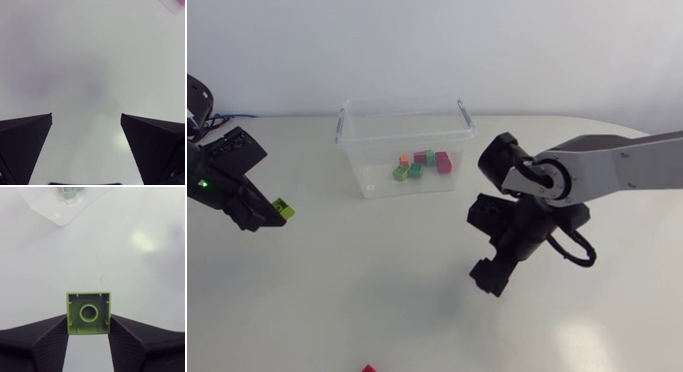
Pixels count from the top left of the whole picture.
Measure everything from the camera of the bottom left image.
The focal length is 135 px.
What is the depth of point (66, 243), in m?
0.276
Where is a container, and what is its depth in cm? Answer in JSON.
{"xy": [49, 208], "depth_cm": 30.2}
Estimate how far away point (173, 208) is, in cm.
31.4
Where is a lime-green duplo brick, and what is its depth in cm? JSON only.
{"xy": [88, 312], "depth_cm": 10.2}
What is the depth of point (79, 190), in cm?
31.8
